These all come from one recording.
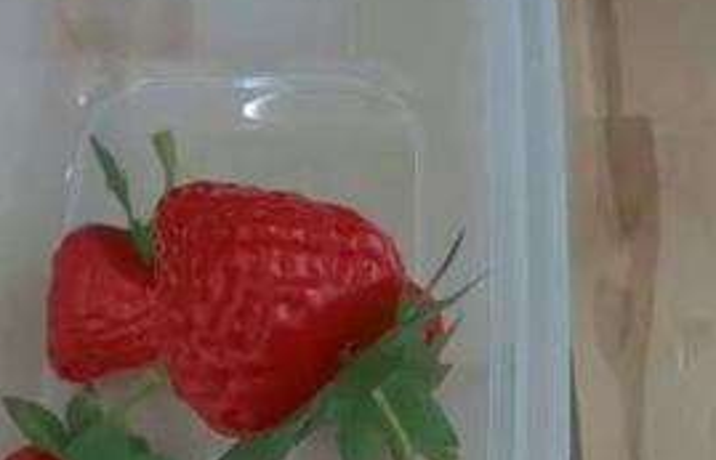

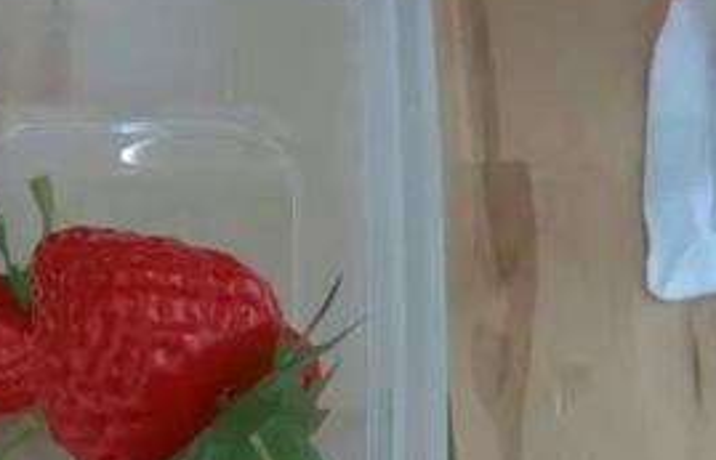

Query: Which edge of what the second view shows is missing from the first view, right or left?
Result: right
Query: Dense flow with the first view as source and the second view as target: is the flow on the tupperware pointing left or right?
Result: left
